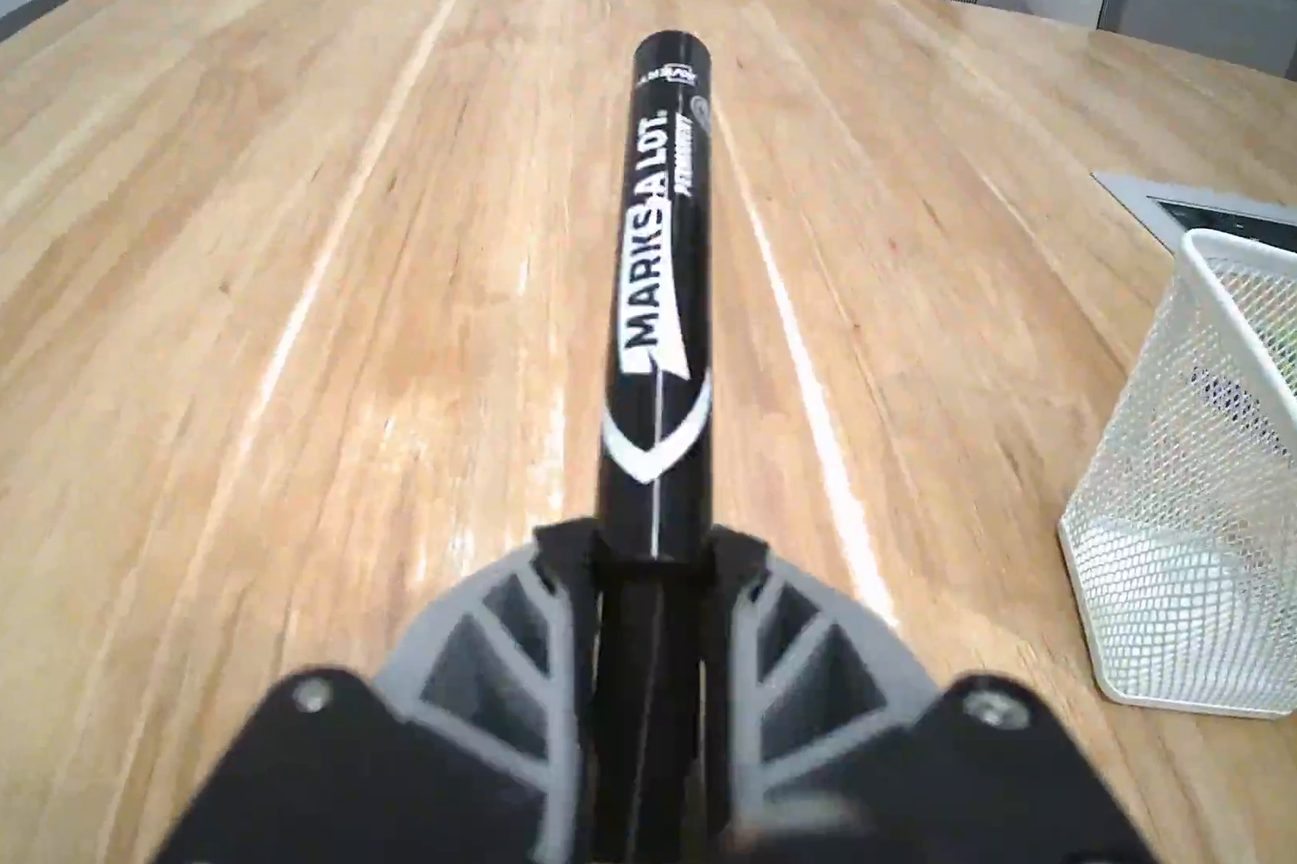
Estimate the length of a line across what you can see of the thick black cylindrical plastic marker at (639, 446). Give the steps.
True size ≈ 1.8 cm
Edge pixels: (601, 446), (710, 448)
Apparent size = sqrt((710 - 601)^2 + (448 - 446)^2) = 109 px
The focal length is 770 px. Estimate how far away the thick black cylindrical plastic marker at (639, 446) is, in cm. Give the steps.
Distance from the camera = focal length * true size / apparent size = 770 * 1.8 / 109 = 12.7 cm
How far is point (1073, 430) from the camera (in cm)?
29.7
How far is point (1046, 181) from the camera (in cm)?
49.5
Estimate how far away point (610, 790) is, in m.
0.10
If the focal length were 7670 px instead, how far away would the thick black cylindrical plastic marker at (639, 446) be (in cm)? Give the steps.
Distance from the camera = focal length * true size / apparent size = 7670 * 1.8 / 109 = 126.7 cm
